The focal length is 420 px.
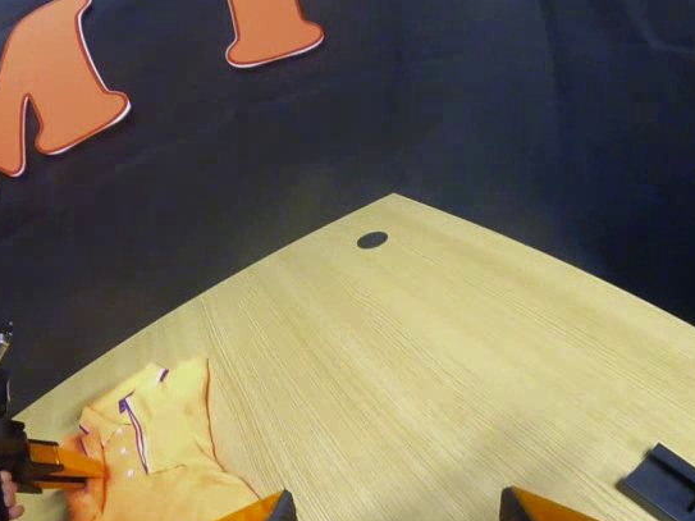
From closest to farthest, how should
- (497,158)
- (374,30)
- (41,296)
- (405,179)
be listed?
(41,296) < (374,30) < (497,158) < (405,179)

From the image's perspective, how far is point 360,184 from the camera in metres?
0.792

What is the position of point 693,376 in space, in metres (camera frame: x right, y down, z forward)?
(0.321, 0.107, 0.267)

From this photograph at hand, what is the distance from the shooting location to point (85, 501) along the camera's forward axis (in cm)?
33.5

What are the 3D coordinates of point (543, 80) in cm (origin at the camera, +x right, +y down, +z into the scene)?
(31.4, -36.4, 58.1)

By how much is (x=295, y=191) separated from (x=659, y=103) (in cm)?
63.7

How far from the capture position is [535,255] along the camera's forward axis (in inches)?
20.44

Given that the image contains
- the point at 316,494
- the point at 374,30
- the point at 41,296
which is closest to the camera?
the point at 316,494

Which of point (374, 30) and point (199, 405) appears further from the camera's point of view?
point (374, 30)

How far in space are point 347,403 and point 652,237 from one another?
59.5 centimetres

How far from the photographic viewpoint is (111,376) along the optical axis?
0.575 meters

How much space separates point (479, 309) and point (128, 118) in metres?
0.578

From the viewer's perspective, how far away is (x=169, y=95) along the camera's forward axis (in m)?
0.538

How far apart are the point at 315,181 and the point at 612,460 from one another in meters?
0.664

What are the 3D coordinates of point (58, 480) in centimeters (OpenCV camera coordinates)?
(-35.1, 26.4, 32.4)

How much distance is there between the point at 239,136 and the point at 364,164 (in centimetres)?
25.0

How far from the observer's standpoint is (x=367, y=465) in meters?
0.315

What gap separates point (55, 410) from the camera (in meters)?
0.542

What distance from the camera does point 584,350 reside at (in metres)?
0.348

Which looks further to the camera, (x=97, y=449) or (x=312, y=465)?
(x=97, y=449)

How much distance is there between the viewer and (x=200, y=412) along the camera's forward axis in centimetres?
43.1

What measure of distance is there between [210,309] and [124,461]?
1.070 ft
